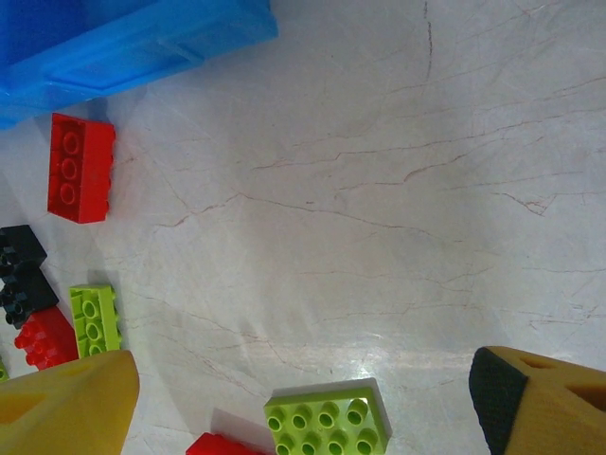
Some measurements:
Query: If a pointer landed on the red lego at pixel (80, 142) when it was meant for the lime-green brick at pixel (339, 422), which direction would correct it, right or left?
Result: Right.
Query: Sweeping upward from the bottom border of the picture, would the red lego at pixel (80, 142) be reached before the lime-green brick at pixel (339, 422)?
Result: No.
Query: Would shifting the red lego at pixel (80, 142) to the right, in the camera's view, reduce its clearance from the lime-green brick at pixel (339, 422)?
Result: Yes.
